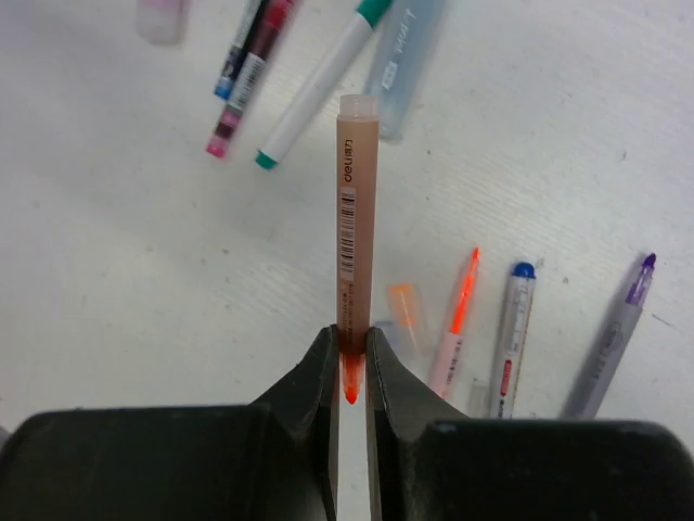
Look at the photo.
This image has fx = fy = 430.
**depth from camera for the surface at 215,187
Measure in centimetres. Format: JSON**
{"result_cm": 24.5}

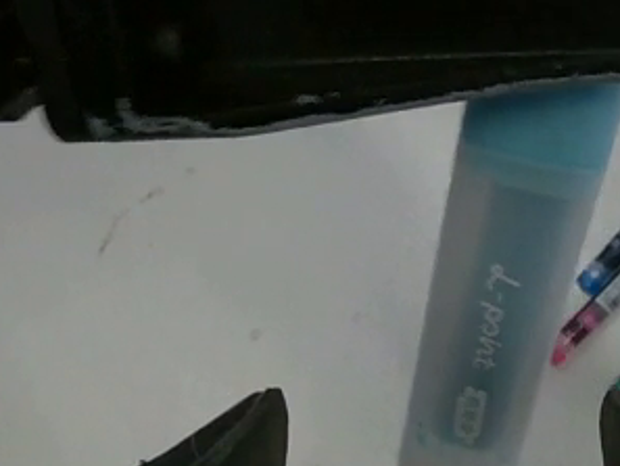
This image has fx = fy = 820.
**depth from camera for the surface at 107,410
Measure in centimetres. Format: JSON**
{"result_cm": 38.4}

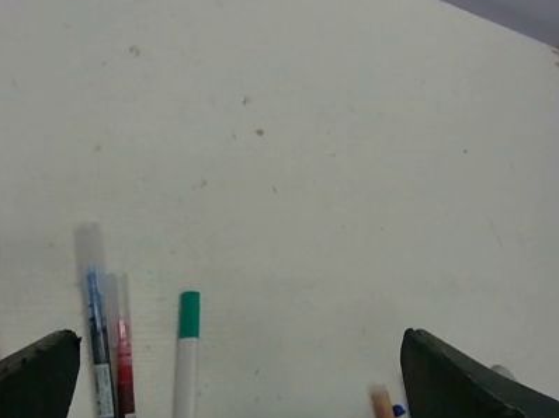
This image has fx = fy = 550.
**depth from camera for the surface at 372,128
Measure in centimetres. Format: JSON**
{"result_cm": 50.2}

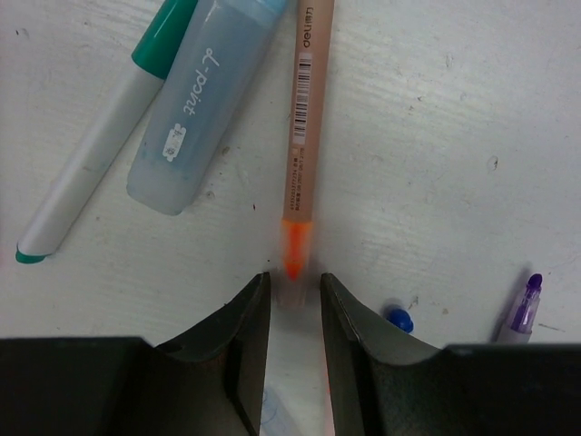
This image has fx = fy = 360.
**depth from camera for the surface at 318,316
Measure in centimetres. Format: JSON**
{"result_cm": 15.8}

